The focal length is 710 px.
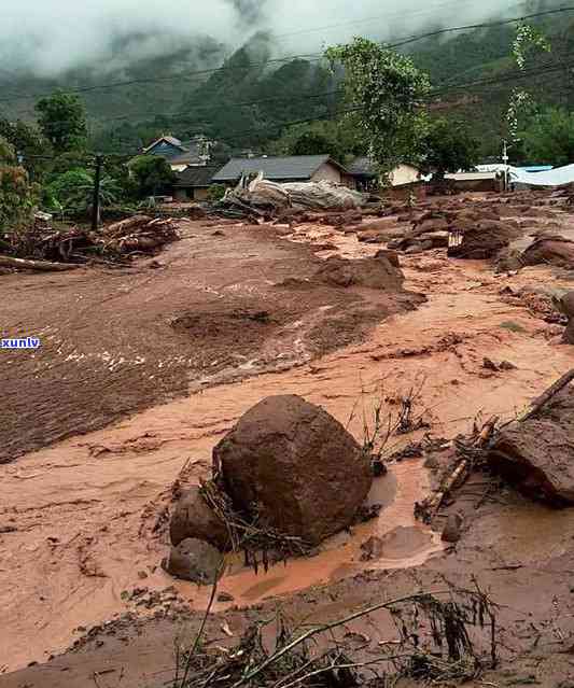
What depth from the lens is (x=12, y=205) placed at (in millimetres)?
17672

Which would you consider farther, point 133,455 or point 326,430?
point 133,455

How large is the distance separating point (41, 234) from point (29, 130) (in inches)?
1035

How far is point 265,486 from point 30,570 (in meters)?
1.69

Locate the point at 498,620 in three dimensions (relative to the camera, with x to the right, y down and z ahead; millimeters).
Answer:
(1043, 1368, 3490)

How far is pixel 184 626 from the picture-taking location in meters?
3.91

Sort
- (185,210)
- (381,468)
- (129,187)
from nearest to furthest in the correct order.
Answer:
(381,468), (185,210), (129,187)

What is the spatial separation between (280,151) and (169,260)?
162 feet

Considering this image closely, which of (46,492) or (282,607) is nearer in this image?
(282,607)

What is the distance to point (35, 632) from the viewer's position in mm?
4086

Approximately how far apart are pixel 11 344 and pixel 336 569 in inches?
249

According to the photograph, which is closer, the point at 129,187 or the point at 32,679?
the point at 32,679

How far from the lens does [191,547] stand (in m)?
4.52

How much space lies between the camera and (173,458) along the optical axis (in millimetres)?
6289

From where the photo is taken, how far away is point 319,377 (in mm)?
8117

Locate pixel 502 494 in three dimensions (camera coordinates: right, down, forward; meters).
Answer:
(1.50, 1.05, 4.92)

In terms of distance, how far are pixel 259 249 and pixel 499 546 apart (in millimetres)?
14150

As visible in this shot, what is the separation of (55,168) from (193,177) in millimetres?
8903

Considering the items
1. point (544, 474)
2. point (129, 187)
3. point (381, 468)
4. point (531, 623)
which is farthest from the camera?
point (129, 187)

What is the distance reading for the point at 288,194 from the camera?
1213 inches

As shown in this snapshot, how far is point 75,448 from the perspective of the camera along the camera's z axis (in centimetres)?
660

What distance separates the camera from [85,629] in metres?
4.07

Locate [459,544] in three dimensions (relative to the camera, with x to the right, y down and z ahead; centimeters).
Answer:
(109, 127, 448)
